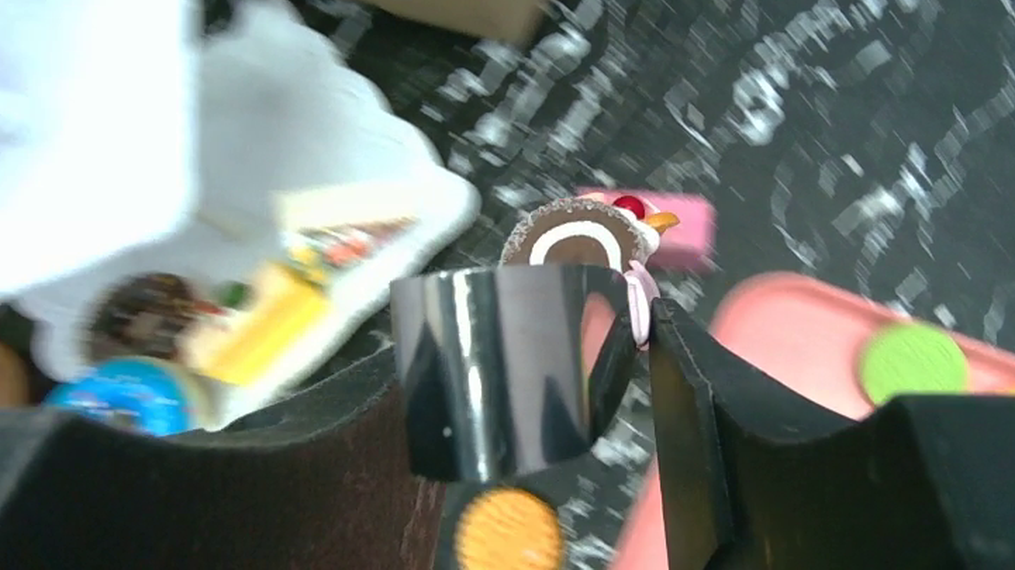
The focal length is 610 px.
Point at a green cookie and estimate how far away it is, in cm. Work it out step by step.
Location: (914, 359)
Opposite edges: (859, 369), (962, 353)
Size in the image = sqrt((962 - 859)**2 + (369 - 353)**2) = 104 px
Physical size ~ 4.4 cm
Distance = focal length * physical size / size in the image = 610 * 4.4 / 104 = 25.8 cm
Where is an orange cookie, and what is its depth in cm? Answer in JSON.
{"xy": [507, 531], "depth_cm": 28.4}
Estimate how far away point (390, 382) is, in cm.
9.2
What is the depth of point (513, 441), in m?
0.091
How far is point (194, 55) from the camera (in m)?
0.445
